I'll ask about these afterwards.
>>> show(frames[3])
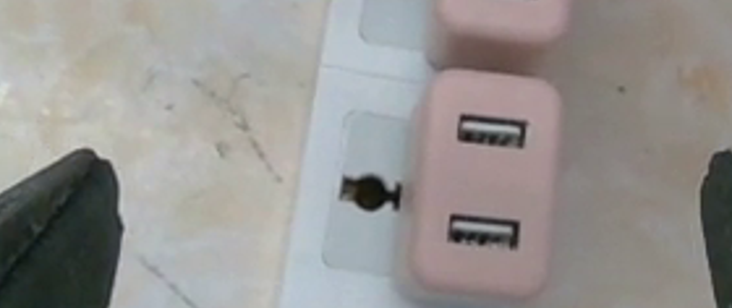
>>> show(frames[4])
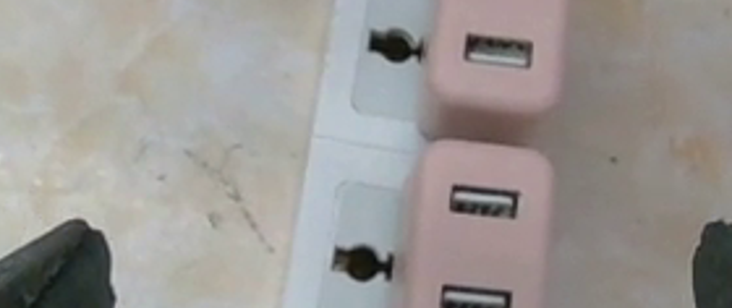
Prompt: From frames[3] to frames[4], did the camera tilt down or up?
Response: Up

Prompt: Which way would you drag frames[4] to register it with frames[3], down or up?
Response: Up

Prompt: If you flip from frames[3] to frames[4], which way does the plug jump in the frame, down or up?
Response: Down

